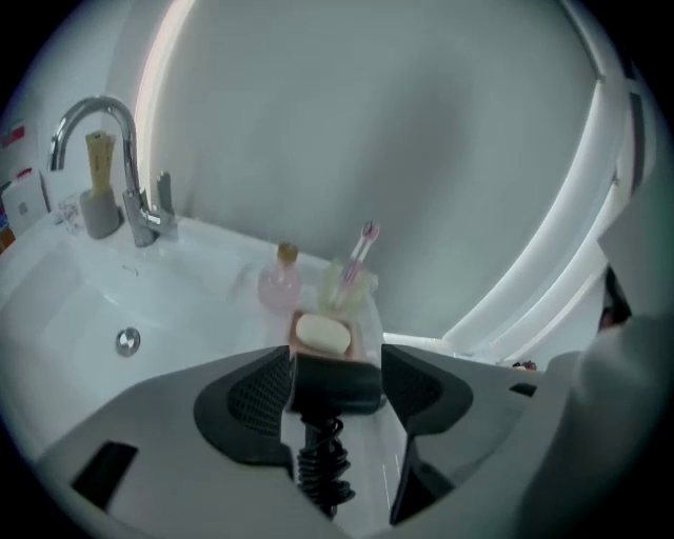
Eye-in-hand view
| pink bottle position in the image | (281, 284) |
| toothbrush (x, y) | (362, 246) |
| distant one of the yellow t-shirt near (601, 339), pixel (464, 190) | Can't see any yellow t-shirt |
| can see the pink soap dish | Yes |
